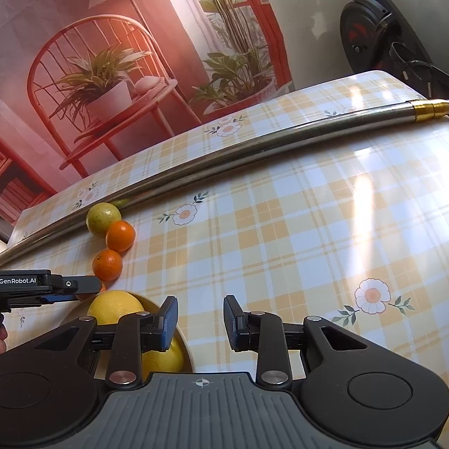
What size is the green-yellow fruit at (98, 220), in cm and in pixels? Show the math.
Physical span ~ 4.5 cm
Edges: (89, 231), (113, 205)
Span in pixels = sqrt((113 - 89)**2 + (231 - 205)**2) = 35 px
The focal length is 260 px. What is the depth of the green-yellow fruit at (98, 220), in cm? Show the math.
Depth = focal length * physical span / span in pixels = 260 * 4.5 / 35 = 33.4 cm
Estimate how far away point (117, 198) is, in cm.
33.8
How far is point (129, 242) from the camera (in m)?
0.297
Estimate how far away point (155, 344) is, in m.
0.096
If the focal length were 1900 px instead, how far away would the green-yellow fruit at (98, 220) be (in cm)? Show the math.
Depth = focal length * physical span / span in pixels = 1900 * 4.5 / 35 = 244.3 cm
